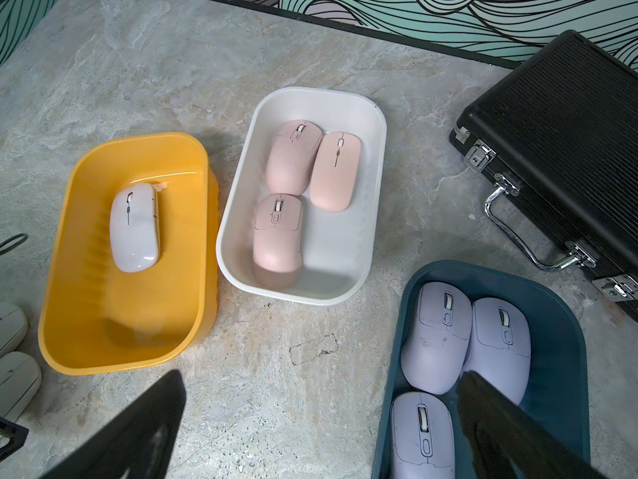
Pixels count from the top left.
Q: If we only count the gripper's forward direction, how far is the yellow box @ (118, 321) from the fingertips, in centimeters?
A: 18.9 cm along the approach axis.
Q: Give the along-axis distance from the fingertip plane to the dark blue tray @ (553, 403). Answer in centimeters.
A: 10.5 cm more.
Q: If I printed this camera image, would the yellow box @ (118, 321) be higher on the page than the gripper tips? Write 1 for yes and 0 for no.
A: 1.
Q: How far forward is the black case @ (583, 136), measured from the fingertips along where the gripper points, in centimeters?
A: About 27.6 cm along the axis.
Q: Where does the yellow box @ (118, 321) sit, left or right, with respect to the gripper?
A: Going by the photo, left.
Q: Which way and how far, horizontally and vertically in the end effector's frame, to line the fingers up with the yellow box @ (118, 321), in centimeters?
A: The gripper should go 24.0 cm left and 15.1 cm down.
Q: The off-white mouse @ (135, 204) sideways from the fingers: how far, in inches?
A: 9.5 in left, approximately.
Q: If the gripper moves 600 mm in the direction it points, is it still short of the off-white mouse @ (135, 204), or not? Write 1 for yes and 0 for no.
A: 0
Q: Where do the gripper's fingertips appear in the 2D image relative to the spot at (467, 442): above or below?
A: In the 2D image, the gripper's fingertips are above the spot at (467, 442).
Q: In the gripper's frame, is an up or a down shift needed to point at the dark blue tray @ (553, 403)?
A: Move the gripper down.
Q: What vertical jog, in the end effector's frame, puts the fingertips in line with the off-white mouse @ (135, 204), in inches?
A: Move 1.7 in down.
